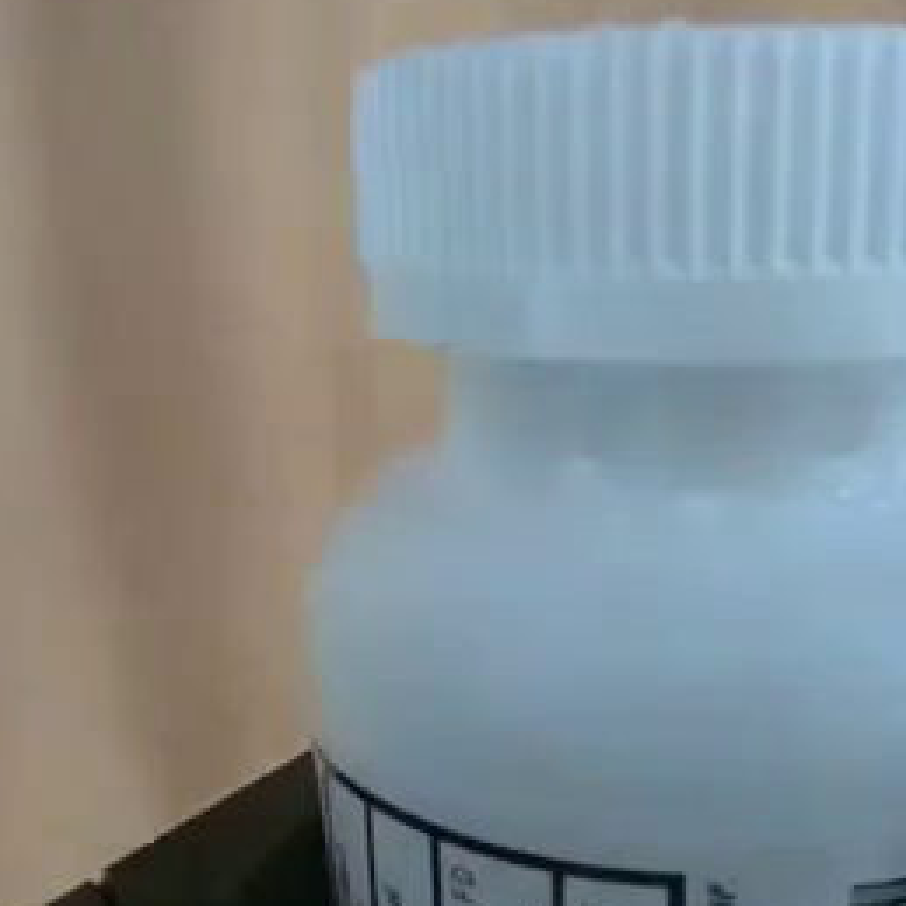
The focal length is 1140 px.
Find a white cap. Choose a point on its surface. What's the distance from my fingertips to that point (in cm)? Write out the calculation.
Where the fingertips would meet: pixel (704, 779), depth ≈ 10.9 cm
White cap: pixel (676, 194), depth ≈ 6.3 cm
Forward = object depth - fingertip depth = 6.3 - 10.9 = -4.6 cm
Right of the fingertips ≈ -0.6 cm
Down from the fingertips ≈ -4.0 cm
Straight-line distance = √(forward² + right² + down²) = √((-4.6)² + (-0.6)² + (-4.0)²) = 6.1 cm
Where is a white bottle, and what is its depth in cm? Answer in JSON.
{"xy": [722, 634], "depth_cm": 6.7}
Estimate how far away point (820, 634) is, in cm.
6.8
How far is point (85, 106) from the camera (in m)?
0.18
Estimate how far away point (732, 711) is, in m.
0.07
